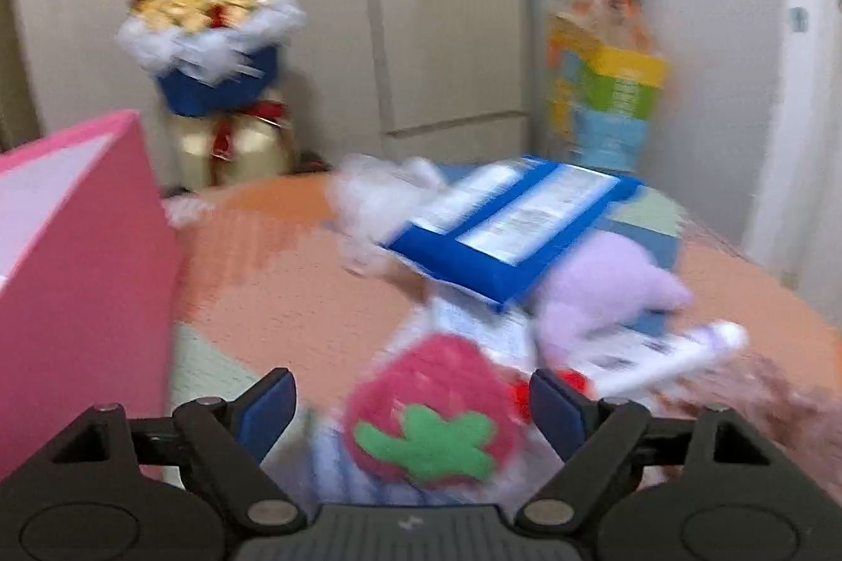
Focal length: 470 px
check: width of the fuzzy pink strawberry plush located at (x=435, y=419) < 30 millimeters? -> No.
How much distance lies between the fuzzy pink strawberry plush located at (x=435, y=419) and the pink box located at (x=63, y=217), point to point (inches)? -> Approx. 5.8 inches.
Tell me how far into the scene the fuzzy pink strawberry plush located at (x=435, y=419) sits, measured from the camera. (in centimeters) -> Approx. 14.7 centimeters.
